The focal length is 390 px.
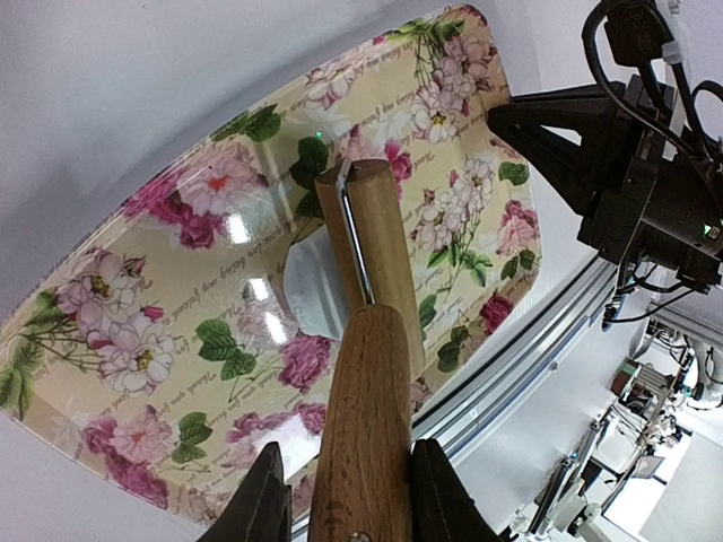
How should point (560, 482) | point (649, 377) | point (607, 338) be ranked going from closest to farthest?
1. point (607, 338)
2. point (560, 482)
3. point (649, 377)

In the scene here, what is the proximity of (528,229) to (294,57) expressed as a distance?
204mm

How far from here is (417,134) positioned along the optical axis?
7.42 inches

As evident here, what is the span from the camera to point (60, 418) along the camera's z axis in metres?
0.129

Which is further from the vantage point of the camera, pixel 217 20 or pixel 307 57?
pixel 307 57

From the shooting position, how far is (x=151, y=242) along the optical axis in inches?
5.37

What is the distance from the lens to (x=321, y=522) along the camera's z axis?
0.200ft

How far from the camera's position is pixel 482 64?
194 mm

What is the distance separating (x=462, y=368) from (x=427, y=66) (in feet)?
0.746

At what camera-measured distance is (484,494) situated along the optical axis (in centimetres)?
43.4

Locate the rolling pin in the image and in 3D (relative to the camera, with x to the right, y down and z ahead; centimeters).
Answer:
[367, 248], at (0.6, -0.6, 14.4)

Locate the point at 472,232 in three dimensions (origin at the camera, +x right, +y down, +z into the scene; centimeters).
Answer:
(7.7, -2.0, 23.7)

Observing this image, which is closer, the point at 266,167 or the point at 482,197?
the point at 266,167

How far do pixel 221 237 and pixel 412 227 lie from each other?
10.2cm

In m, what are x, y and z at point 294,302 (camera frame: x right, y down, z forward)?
(-0.027, 0.018, 0.177)

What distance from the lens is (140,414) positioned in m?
0.153

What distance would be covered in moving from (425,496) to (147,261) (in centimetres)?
12.7

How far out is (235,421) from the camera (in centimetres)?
18.4
